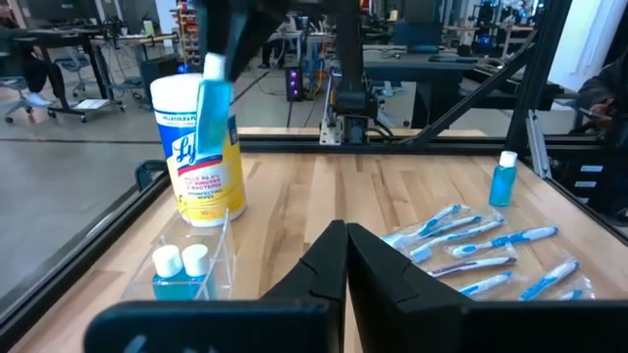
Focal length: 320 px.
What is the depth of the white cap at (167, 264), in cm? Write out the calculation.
True span: about 3.0 cm
Opposite edges: (163, 246), (171, 277)
Span in pixels = sqrt((171 - 163)^2 + (277 - 246)^2) = 32 px
Distance = focal length * true span / span in pixels = 320 * 3.0 / 32 = 30.0 cm
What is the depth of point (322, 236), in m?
0.092
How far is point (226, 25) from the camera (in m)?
0.276
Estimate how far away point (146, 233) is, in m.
0.493
